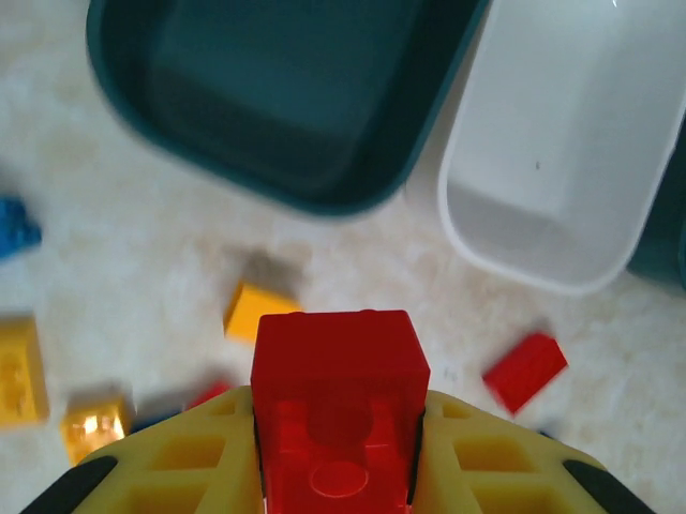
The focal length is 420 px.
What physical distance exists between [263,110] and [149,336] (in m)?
0.16

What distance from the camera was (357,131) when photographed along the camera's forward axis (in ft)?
0.91

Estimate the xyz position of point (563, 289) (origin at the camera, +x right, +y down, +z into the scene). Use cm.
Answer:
(14.7, 1.9, 27.1)

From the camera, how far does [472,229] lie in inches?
12.39

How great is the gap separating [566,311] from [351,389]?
346mm

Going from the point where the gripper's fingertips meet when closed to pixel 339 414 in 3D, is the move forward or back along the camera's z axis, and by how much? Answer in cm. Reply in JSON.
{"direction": "back", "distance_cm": 1.8}

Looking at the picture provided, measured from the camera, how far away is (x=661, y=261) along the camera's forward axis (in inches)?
12.23

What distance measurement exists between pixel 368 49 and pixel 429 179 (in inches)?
3.97

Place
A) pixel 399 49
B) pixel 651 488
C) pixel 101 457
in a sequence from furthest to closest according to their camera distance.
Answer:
pixel 651 488 > pixel 399 49 > pixel 101 457

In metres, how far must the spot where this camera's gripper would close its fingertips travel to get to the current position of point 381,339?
0.02

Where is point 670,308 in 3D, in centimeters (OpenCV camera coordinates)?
(31.8, 4.6, 39.7)

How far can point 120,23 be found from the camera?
7.50 inches

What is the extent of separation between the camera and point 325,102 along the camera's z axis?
26.9 centimetres

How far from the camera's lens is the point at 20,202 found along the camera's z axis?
0.23 metres

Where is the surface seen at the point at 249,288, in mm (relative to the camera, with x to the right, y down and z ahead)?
(-51, 16, 247)

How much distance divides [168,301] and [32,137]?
0.384 feet

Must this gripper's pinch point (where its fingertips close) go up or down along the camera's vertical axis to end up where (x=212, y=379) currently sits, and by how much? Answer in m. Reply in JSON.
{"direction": "down", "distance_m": 0.045}

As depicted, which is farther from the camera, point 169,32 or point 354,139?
point 354,139

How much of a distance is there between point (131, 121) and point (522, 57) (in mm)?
272

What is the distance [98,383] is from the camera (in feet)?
0.85

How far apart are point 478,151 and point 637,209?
0.367 ft

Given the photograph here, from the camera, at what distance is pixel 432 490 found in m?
0.06

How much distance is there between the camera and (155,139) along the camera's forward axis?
18.8cm

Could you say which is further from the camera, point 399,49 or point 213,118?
point 399,49

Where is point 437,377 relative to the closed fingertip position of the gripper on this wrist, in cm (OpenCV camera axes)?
(7.9, 5.7, 23.6)

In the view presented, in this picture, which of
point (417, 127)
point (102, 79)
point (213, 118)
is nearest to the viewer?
point (102, 79)
